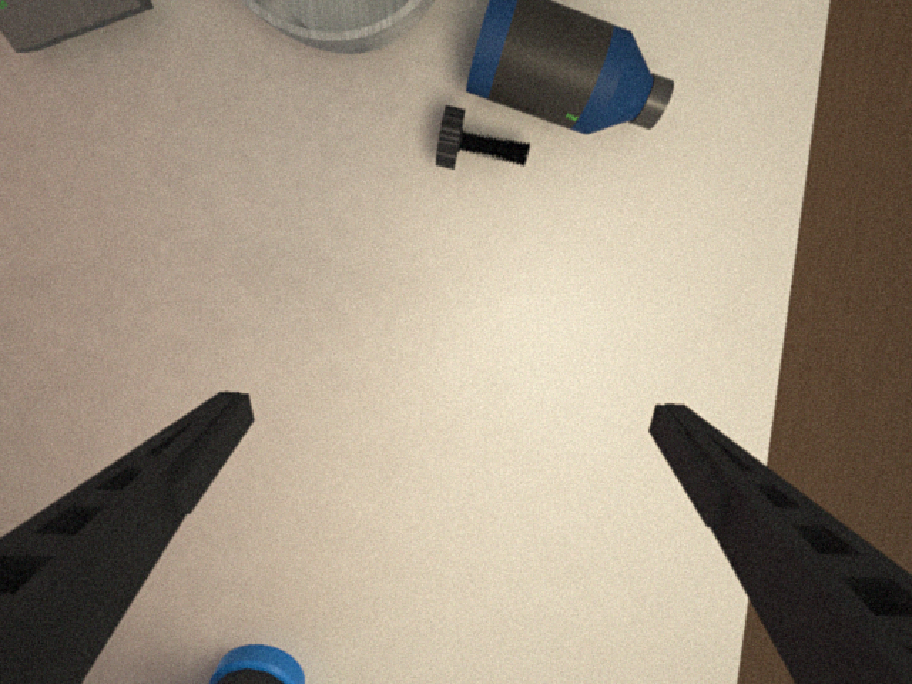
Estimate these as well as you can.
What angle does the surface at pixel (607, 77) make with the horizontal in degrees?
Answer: 11
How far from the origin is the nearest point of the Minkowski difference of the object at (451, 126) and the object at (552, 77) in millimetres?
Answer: 10
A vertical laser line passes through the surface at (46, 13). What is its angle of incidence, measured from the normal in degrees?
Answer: 20
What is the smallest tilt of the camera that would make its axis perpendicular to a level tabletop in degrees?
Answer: 15
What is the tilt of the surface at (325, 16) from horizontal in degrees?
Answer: 0
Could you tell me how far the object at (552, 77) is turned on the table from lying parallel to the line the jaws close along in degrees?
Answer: 16
